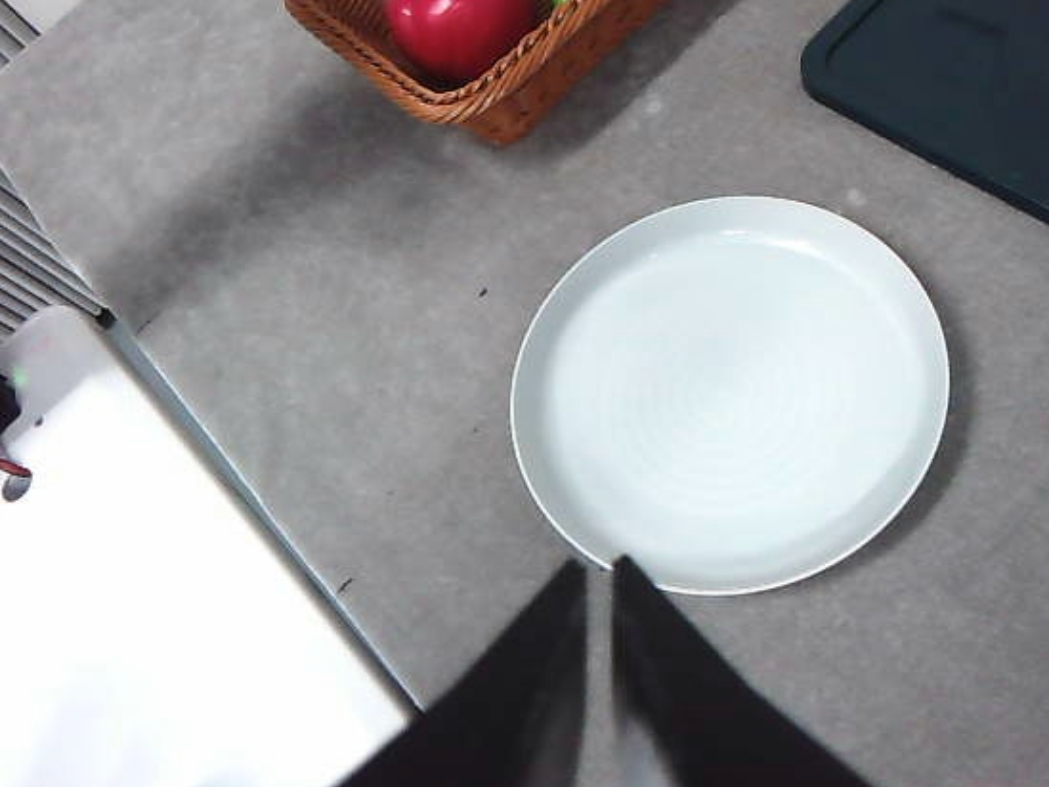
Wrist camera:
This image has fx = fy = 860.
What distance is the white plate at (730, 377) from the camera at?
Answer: 38.1 cm.
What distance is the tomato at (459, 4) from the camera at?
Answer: 44.6 cm.
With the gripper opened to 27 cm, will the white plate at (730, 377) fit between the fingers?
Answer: yes
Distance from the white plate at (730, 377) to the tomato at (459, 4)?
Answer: Somewhere around 24.1 cm.
